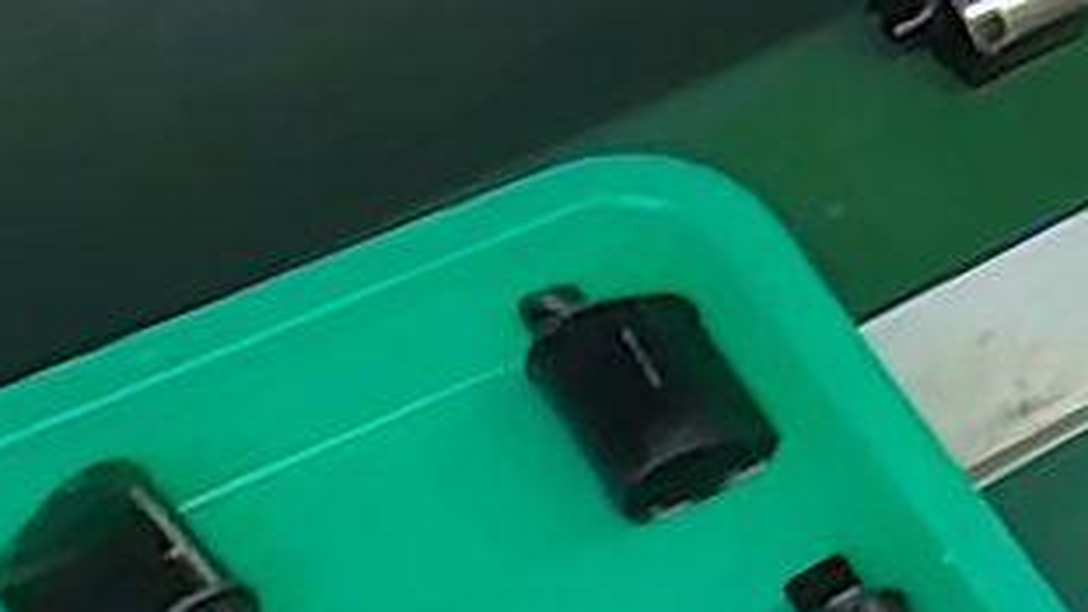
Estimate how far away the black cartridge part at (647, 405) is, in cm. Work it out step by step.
Edges: (560, 286), (702, 501)
Real size ≈ 5.4 cm
Size in the image = sqrt((702 - 560)^2 + (501 - 286)^2) = 258 px
Focal length ≈ 2000 px
Depth = focal length * real size / size in the image = 2000 * 5.4 / 258 = 41.9 cm
